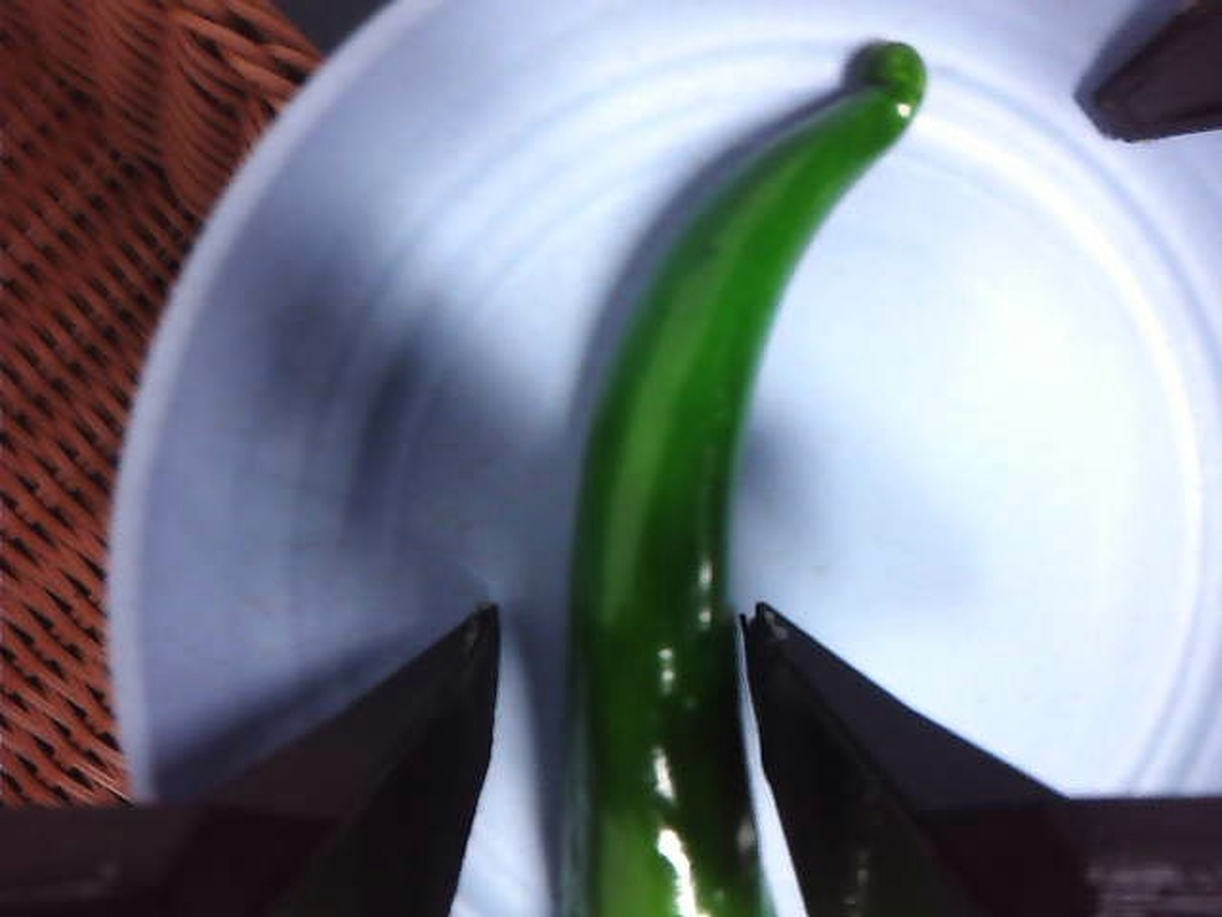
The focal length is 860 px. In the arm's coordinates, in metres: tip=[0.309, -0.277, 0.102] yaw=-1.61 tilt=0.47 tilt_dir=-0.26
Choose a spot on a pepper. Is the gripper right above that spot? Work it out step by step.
Pepper: at (659, 826)
Going straight down, the gripper lands at: (624, 634)
Gap right in the picture ≈ 0.004 m
Gap up in the picture ≈ -0.026 m
Picture right, in the arm's axes = (cos(yaw), sin(yaw)) = (cos(-1.61), sin(-1.61)) = (-0.039, -0.999)
Picture up, in the arm's axes = (-sin(yaw), cos(yaw)) = (0.999, -0.039)
Move = gap right · picture right + gap up · picture up = 0.004 · (-0.039, -0.999) + (-0.026) · (0.999, -0.039) = (-0.026, -0.003) m
New position = tip + move = (0.309, -0.277) + (-0.026, -0.003) = (0.283, -0.280) m
Length of the move = √((-0.026)² + (-0.003)²) = 0.026 m
Lined up (within 0.02 m)? 0.026 ≥ 0.02, so no
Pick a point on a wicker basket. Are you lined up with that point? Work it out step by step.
Wicker basket: at (134, 100)
Going straight down, the gripper lands at: (624, 634)
Gap right in the picture ≈ -0.099 m
Gap up in the picture ≈ 0.110 m
Picture right, in the arm's axes = (cos(yaw), sin(yaw)) = (cos(-1.61), sin(-1.61)) = (-0.039, -0.999)
Picture up, in the arm's axes = (-sin(yaw), cos(yaw)) = (0.999, -0.039)
Move = gap right · picture right + gap up · picture up = -0.099 · (-0.039, -0.999) + 0.110 · (0.999, -0.039) = (0.114, 0.095) m
New position = tip + move = (0.309, -0.277) + (0.114, 0.095) = (0.423, -0.182) m
Length of the move = √(0.114² + 0.095²) = 0.148 m
Lined up (within 0.02 m)? 0.148 ≥ 0.02, so no
